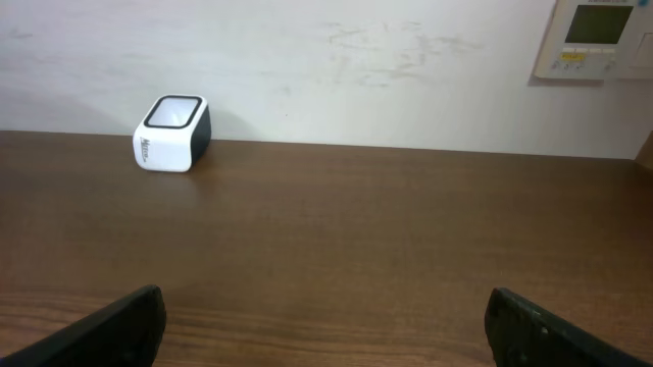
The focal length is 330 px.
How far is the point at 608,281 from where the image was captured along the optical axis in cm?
33.9

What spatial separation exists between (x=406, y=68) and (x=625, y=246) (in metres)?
0.390

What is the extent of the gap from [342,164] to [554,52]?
1.297ft

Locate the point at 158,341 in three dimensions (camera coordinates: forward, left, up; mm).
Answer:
(93, 47, -45)

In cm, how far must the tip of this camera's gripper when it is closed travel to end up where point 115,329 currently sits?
5.1

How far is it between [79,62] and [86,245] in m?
0.404

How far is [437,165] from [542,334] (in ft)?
1.715

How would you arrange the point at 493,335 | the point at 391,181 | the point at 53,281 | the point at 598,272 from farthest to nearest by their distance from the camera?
the point at 391,181 > the point at 598,272 > the point at 53,281 > the point at 493,335

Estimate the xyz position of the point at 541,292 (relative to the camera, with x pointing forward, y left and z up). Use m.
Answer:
(0.324, -0.215, -0.109)

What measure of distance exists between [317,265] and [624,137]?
0.647 meters

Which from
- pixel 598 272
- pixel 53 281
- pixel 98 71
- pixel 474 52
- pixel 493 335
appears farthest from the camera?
pixel 98 71

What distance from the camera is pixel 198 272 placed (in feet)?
1.091

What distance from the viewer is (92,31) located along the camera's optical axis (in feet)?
1.839

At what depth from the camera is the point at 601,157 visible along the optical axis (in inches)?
24.74

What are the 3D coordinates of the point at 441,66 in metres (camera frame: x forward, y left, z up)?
(0.563, -0.201, 0.197)

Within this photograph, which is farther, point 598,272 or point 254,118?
point 254,118

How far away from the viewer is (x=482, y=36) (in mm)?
537

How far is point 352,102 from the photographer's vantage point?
23.64 inches

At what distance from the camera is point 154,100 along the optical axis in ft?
2.021

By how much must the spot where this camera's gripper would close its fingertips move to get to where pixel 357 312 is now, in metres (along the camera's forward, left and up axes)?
(0.201, -0.031, -0.082)

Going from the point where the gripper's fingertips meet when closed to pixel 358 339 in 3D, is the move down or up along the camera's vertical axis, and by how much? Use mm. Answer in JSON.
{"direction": "down", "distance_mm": 96}

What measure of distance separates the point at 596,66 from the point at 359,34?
40.0 cm

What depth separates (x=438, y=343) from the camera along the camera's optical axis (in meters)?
0.273

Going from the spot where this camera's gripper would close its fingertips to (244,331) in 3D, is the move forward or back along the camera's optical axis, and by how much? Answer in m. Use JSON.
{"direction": "forward", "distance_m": 0.181}

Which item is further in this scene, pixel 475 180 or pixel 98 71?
pixel 98 71

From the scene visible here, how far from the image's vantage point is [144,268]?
334 mm

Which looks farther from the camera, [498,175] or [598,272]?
[498,175]
